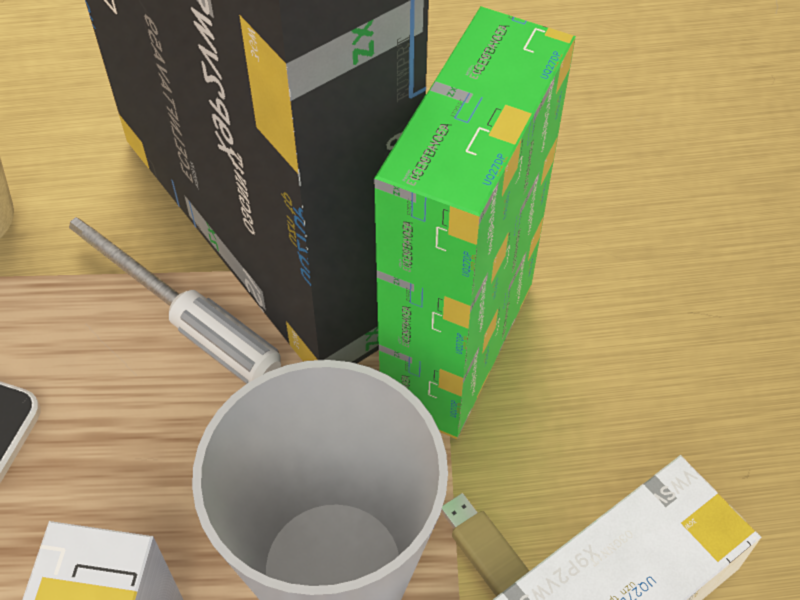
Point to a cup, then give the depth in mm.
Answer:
(321, 483), 486 mm

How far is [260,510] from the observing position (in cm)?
46.9

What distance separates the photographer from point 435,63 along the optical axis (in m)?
0.655

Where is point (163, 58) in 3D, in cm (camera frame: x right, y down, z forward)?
(-9.9, -10.1, 47.5)

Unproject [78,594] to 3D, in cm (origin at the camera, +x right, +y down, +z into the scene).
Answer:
(-11.1, 10.2, 39.2)

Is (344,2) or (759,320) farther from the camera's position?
(759,320)

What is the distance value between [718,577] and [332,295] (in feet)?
0.644

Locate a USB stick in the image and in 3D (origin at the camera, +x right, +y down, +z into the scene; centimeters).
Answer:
[483, 545], at (3.6, 10.5, 48.4)

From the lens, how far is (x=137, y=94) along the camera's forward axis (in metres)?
0.545

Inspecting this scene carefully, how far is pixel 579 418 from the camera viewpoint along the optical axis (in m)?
0.529

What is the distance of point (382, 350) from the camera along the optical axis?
48.5 centimetres

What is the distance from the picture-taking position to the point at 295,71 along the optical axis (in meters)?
0.366

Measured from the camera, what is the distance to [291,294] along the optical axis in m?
0.498

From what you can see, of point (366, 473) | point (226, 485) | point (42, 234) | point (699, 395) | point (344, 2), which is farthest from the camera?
point (42, 234)

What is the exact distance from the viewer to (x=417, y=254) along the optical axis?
416 mm

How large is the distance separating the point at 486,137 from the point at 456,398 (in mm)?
135

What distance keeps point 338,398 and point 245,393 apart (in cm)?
3.9

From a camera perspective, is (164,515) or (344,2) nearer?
(344,2)

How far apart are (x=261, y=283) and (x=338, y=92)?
164 millimetres
